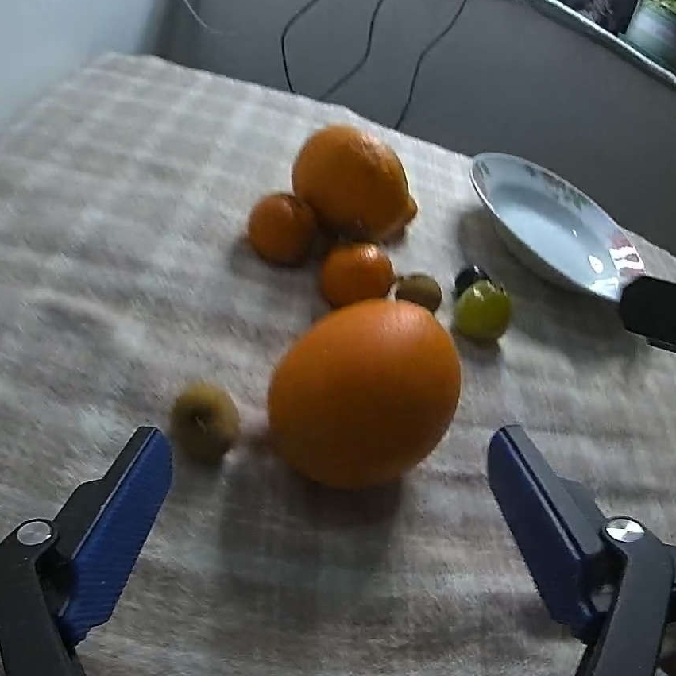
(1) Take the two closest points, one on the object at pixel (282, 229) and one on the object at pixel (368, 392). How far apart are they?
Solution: 0.086 meters
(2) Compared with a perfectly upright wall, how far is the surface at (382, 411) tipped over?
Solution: 45°
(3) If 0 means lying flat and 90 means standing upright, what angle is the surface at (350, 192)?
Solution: 72°
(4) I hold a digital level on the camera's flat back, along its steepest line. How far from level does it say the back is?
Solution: 45°
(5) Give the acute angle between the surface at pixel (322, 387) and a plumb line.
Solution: 43°
